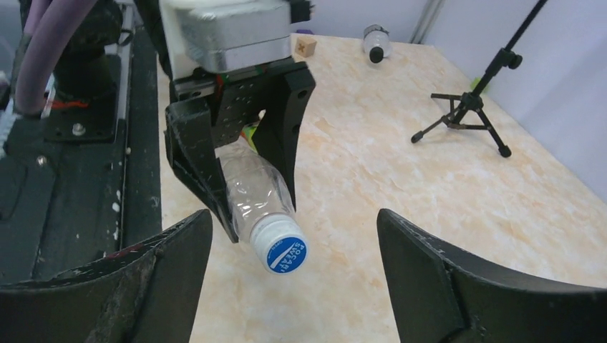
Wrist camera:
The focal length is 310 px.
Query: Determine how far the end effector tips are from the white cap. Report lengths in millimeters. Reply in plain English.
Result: I estimate 32 mm.
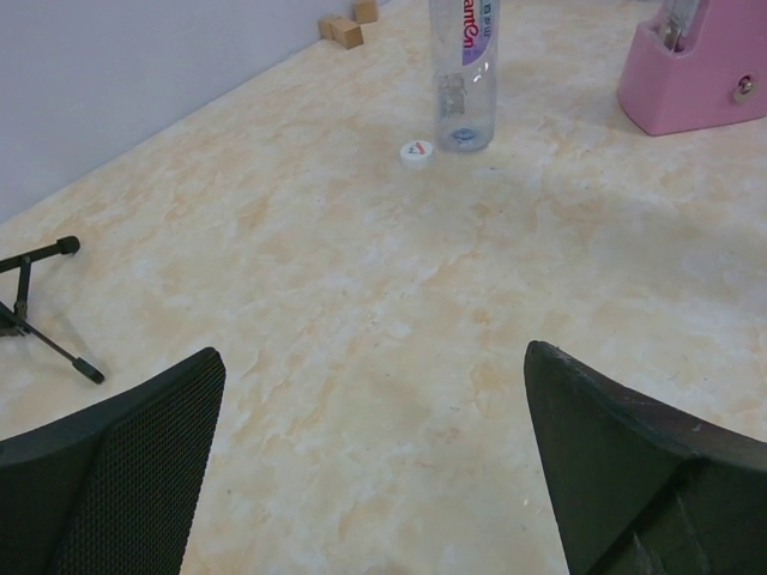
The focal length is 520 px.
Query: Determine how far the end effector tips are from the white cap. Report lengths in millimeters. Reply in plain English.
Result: I estimate 377 mm.
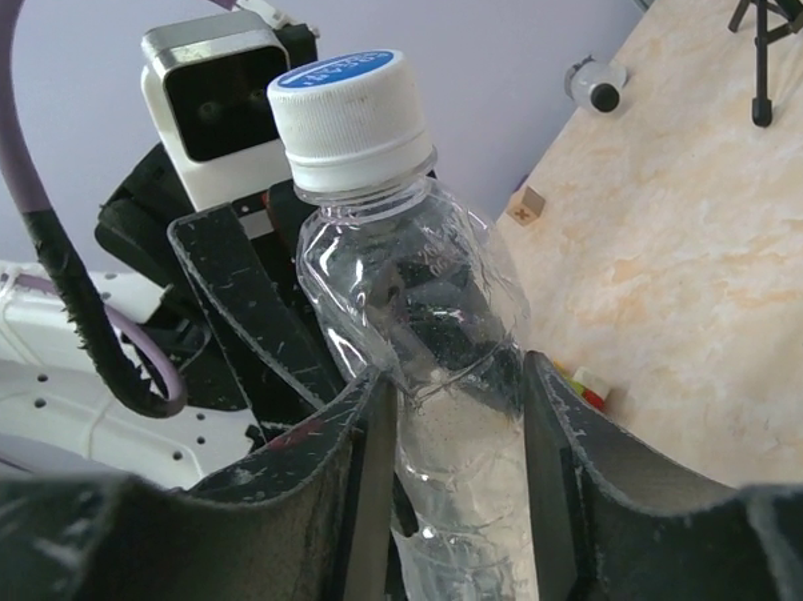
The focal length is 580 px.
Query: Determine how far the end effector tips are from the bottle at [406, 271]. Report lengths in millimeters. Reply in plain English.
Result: I estimate 37 mm.
